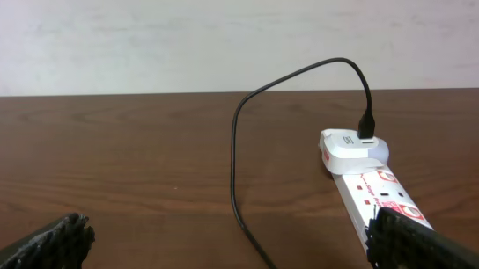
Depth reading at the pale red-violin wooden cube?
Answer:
There isn't a pale red-violin wooden cube in this view.
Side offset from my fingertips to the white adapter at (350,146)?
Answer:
Probably 5.7 inches to the right.
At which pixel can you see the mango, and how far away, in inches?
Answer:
I can't find the mango in this picture.
